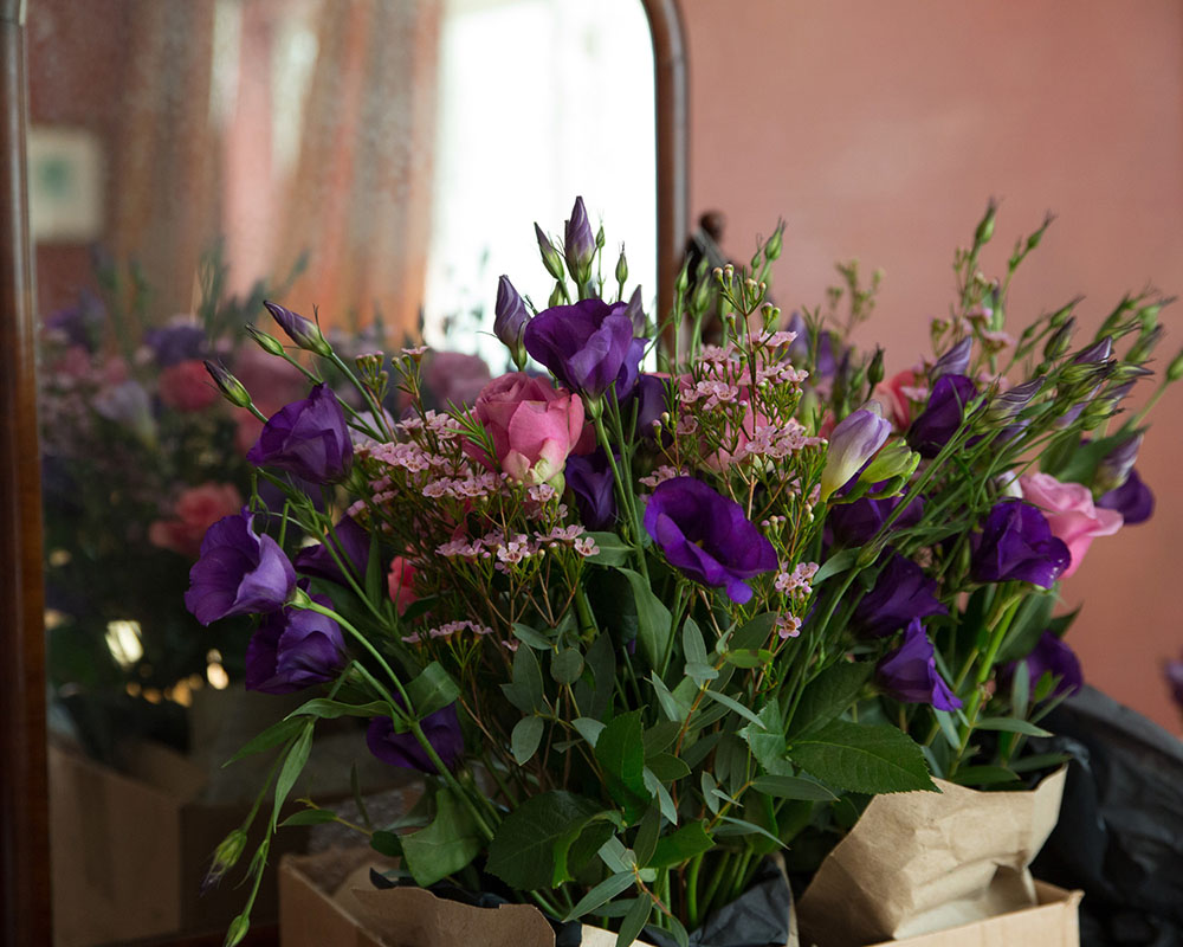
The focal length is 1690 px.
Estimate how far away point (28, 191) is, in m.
1.022
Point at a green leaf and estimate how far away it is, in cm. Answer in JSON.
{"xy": [862, 758], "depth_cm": 77.6}
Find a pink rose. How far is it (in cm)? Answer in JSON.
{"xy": [529, 426], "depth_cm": 73.6}
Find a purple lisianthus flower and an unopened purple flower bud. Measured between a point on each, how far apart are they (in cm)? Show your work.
Purple lisianthus flower: pixel (708, 536), depth ≈ 72.2 cm
Unopened purple flower bud: pixel (853, 446), depth ≈ 74.3 cm
Difference across the image ≈ 7.6 cm
Depth difference = 74.3 - 72.2 = 2.1 cm
Distance = √(difference across the image² + depth difference²) = √(7.6² + 2.1²) = 7.9 cm
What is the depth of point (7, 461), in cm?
101.7
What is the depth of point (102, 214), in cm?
105.6
